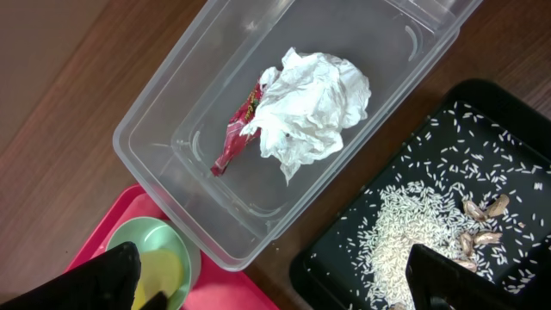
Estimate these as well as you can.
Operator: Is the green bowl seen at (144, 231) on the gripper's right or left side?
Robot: For the green bowl seen at (144, 231), it's left.
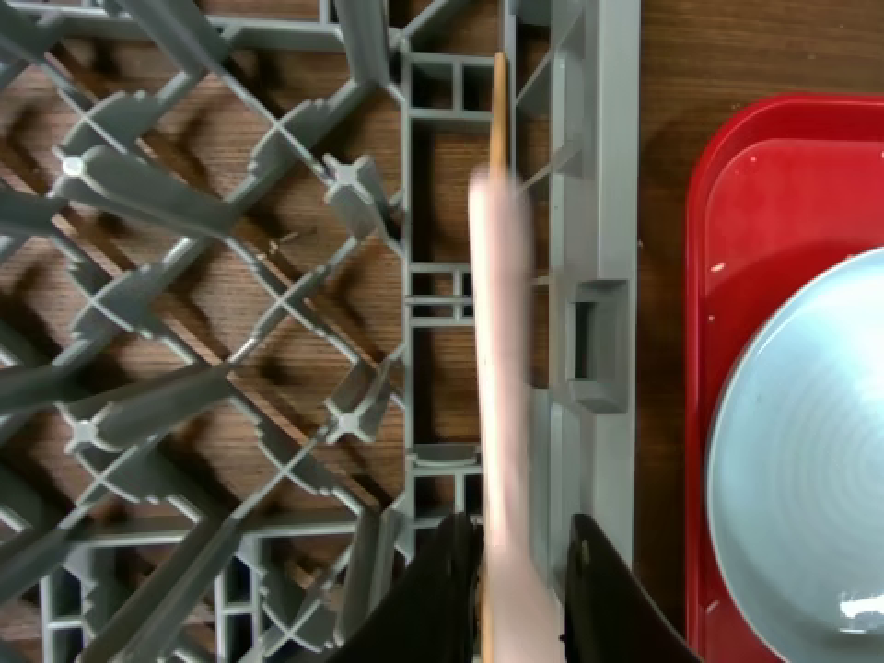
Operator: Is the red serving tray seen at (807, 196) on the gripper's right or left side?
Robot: For the red serving tray seen at (807, 196), it's right.
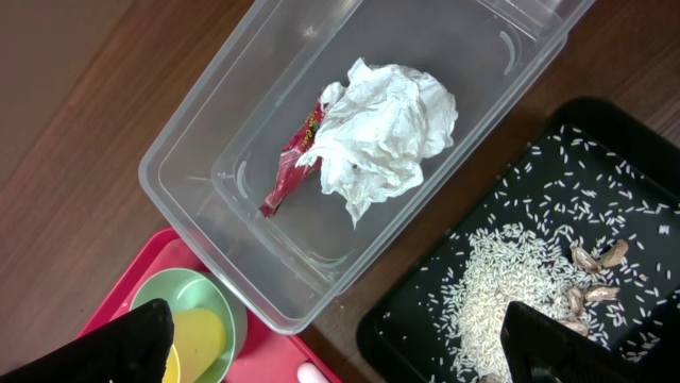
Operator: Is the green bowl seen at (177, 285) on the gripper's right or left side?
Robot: For the green bowl seen at (177, 285), it's left.
